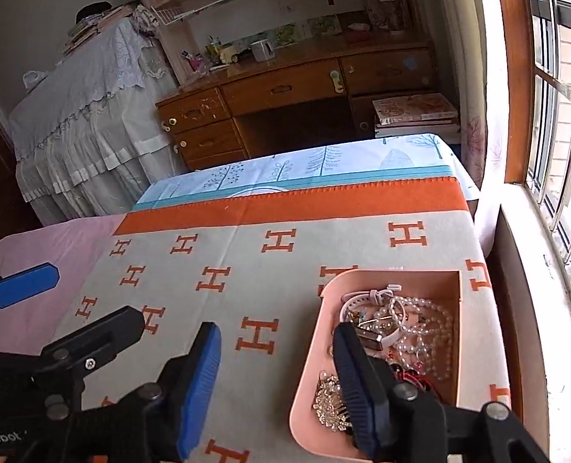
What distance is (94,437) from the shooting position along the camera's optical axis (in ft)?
0.185

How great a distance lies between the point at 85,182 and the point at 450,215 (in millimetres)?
1821

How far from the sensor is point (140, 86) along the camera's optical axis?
4.348 feet

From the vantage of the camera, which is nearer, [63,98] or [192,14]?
[192,14]

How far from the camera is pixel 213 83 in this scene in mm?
1196

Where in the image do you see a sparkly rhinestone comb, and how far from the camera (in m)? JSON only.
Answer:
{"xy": [327, 401], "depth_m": 0.251}

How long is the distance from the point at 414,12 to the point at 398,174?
1.070 m

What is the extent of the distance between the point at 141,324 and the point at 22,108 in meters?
2.567

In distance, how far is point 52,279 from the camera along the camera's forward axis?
183mm

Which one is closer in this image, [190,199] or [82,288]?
[82,288]

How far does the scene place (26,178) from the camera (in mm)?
1770

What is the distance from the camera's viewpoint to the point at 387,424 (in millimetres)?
66

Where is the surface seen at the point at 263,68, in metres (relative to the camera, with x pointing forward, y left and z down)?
(1.117, 0.081, -0.626)

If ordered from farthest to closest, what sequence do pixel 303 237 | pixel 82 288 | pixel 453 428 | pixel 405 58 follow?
pixel 405 58 > pixel 82 288 > pixel 303 237 > pixel 453 428

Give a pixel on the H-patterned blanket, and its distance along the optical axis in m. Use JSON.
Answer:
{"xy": [275, 299], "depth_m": 0.372}

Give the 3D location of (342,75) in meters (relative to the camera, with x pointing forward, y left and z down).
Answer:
(1.056, -0.210, -0.571)

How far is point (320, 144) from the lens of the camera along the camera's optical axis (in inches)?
60.16

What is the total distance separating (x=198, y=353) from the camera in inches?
3.75

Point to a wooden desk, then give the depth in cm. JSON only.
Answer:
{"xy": [302, 91], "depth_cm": 114.1}

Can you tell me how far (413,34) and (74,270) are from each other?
146.7 centimetres

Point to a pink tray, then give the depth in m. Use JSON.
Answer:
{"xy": [402, 277], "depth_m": 0.291}
